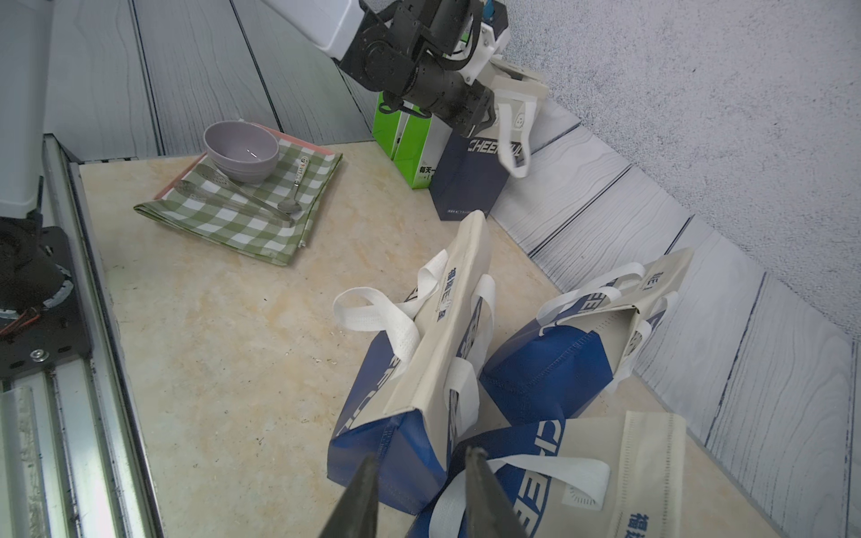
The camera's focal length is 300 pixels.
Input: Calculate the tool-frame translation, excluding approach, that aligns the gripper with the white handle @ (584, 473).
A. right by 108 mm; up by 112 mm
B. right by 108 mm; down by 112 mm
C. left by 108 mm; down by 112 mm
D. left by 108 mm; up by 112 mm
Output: B
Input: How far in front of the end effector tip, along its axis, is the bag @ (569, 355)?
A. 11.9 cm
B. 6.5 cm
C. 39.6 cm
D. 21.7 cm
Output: D
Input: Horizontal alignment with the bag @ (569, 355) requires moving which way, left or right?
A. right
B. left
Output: A
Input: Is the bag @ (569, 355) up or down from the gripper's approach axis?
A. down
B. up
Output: A
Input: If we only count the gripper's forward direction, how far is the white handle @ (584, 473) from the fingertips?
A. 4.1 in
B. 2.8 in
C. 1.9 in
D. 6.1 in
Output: B
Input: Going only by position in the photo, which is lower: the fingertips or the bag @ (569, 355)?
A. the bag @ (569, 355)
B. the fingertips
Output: B
